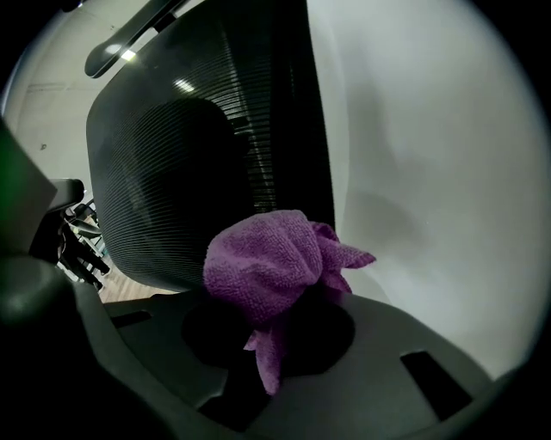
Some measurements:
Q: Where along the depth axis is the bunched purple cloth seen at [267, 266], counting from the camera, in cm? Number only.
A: 7.6
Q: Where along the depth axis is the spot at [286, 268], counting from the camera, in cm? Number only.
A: 7.6
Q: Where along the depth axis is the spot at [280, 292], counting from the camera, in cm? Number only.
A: 7.3
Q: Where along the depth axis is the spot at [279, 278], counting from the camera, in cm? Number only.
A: 7.3
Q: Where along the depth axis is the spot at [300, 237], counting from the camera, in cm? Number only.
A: 8.6
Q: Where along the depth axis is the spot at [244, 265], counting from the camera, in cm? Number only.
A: 7.5
